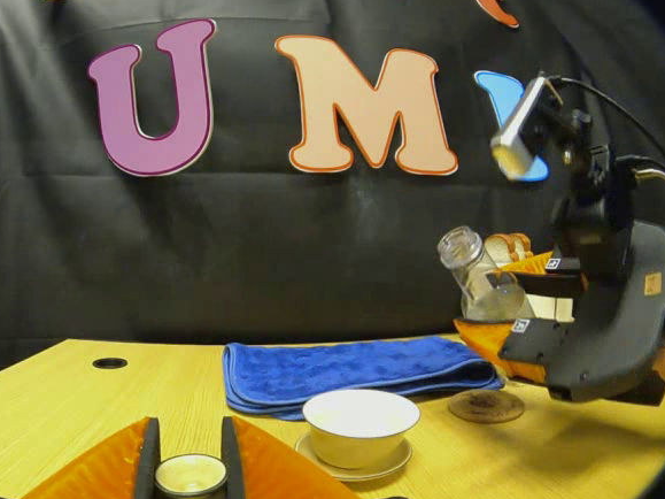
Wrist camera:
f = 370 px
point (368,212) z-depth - 0.647 m
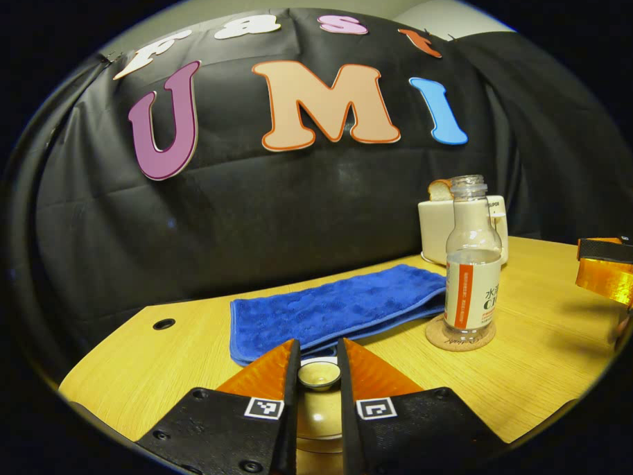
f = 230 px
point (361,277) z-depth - 0.379 m
